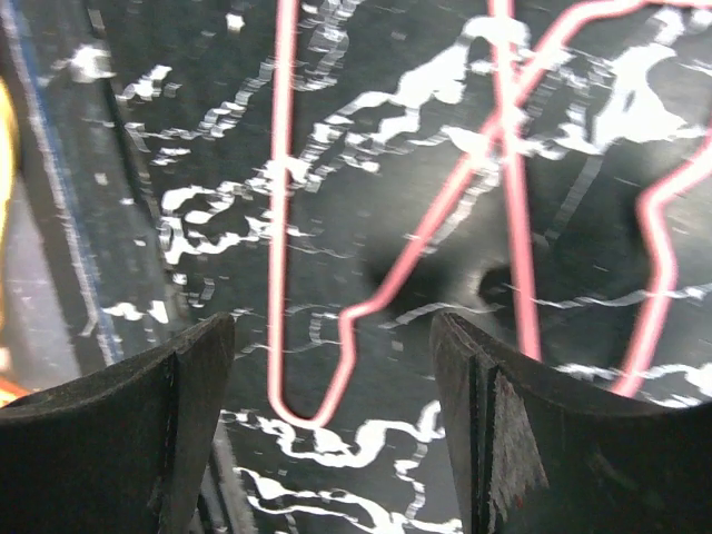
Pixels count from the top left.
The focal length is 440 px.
<question>distance camera pixel (304, 307)
Use m. Digits only.</question>
<answer>0.219</answer>
<question>Of pixel (392, 303) and pixel (297, 456), which has the smaller depth?</question>
<answer>pixel (392, 303)</answer>
<question>how far behind pixel (209, 327), depth-wise, is pixel (552, 315) in m? Digits only.</question>
<answer>0.039</answer>
